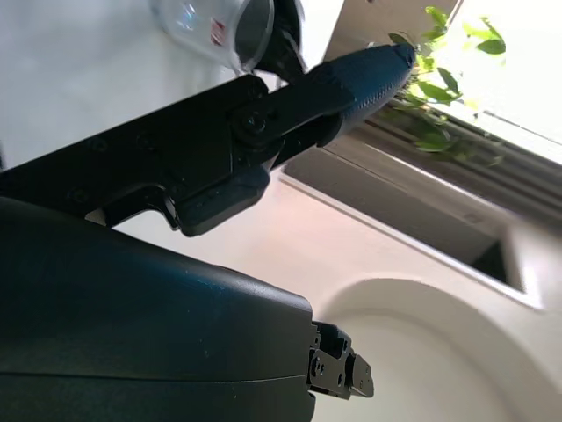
**Question:** depth of point 120,330
**Answer:** 5.5 centimeters.

**Question:** Looking at this photo, what's the depth of point 107,345?
**Answer:** 5.3 centimeters.

**Question:** camera to point 150,349 distance pls
**Answer:** 5.8 centimeters.

**Question:** Give me the depth of point 86,316.
**Answer:** 5.1 centimeters.

**Question:** Roughly how far is point 150,349 from point 120,330 in the actual scene?
**Answer:** 0.6 centimeters.

**Question:** Any idea how far point 107,345 is from point 86,316?
**Answer:** 0.6 centimeters.

